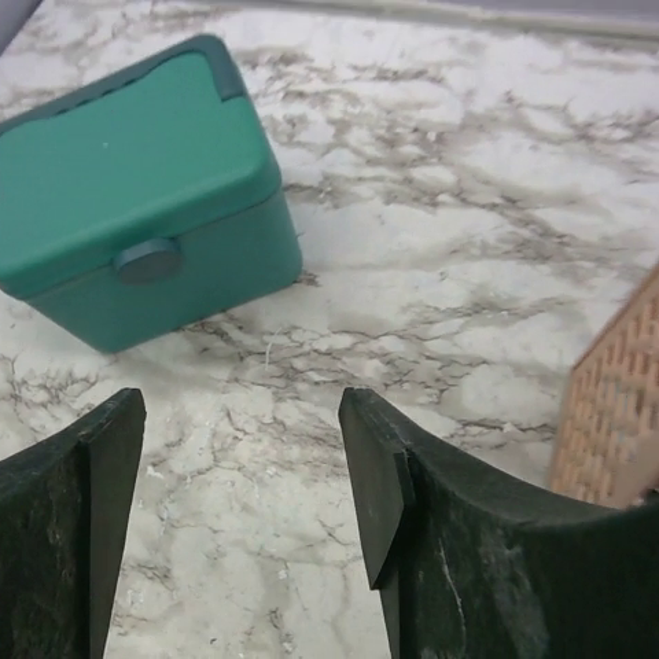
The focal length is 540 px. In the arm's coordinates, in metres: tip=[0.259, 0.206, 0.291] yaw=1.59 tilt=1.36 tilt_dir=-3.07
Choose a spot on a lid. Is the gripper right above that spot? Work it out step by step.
Lid: at (157, 151)
Spot straight below the gripper: (343, 525)
Gap right in the image ≈ -0.092 m
Gap up in the image ≈ 0.222 m
Image right, in the arm's axes = (cos(yaw), sin(yaw)) = (cos(1.59), sin(1.59)) = (-0.019, 1.000)
Image up, in the arm's axes = (-sin(yaw), cos(yaw)) = (-1.000, -0.019)
Move = gap right · image right + gap up · image up = -0.092 · (-0.019, 1.000) + 0.222 · (-1.000, -0.019) = (-0.220, -0.096) m
Goal = tip + move = (0.259, 0.206) + (-0.220, -0.096) = (0.039, 0.110) m
Length of the move = √((-0.220)² + (-0.096)²) = 0.240 m
Lined up (within 0.02 m)? 0.240 ≥ 0.02, so no
